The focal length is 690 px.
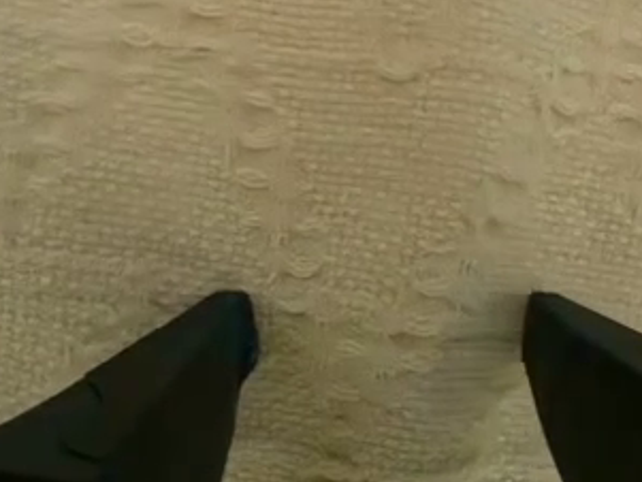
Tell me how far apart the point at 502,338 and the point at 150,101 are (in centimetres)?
6.7

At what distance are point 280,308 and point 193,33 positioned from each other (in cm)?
4.5

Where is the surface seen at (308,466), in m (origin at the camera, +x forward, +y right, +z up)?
(0.114, -0.002, -0.037)

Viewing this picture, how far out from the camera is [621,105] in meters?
0.110

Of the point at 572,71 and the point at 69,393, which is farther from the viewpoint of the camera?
the point at 572,71

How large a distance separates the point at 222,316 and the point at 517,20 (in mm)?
64

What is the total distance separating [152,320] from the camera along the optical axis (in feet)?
0.356

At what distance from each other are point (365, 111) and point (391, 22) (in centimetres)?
1.4

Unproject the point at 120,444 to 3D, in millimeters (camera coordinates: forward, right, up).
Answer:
(62, -18, -18)

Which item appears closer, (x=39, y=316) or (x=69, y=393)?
(x=69, y=393)

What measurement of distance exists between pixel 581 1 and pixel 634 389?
0.063 metres

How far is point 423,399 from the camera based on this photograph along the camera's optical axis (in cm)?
11.4

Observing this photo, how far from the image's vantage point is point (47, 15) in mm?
100

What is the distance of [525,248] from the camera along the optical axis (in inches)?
4.41

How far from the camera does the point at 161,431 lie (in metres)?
0.071

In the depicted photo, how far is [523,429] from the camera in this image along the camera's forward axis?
11.7 centimetres

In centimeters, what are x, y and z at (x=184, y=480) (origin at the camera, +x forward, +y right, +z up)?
(7.9, -1.6, -2.7)

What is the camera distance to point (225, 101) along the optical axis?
0.343 ft

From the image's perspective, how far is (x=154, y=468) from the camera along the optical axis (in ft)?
0.228
